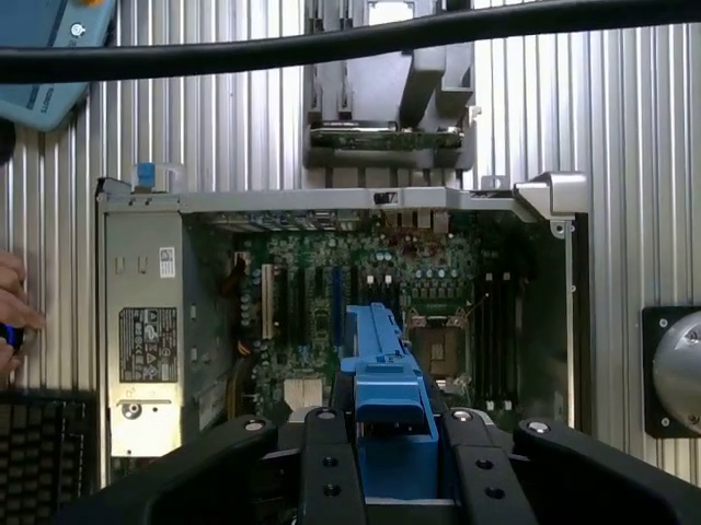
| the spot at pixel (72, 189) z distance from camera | 54 cm. |
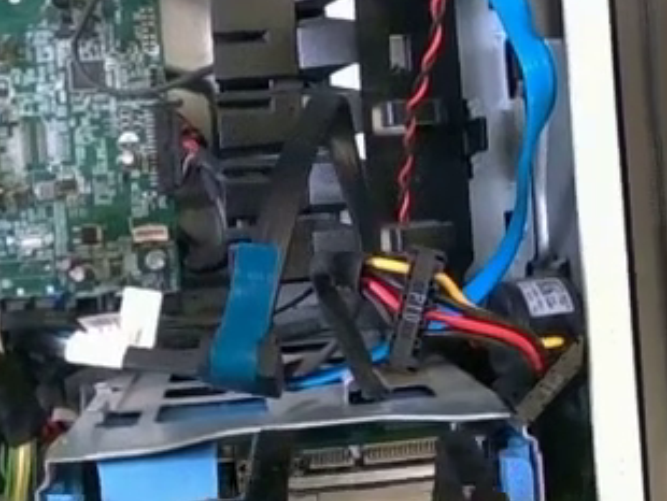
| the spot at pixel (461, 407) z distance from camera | 21 cm. |
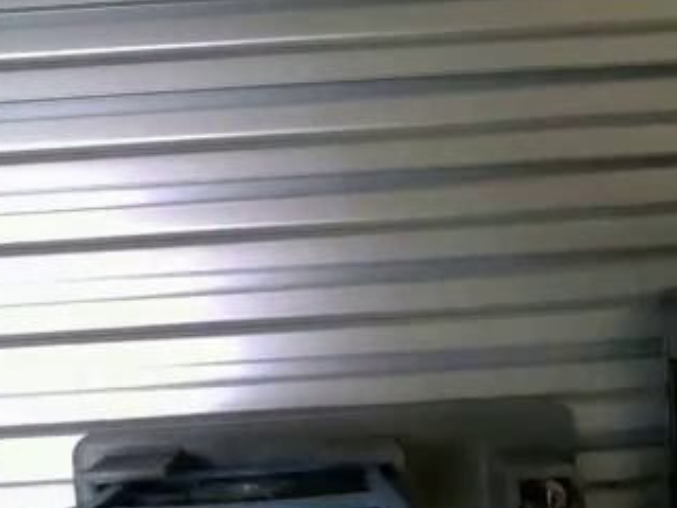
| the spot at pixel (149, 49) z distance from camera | 37 cm. |
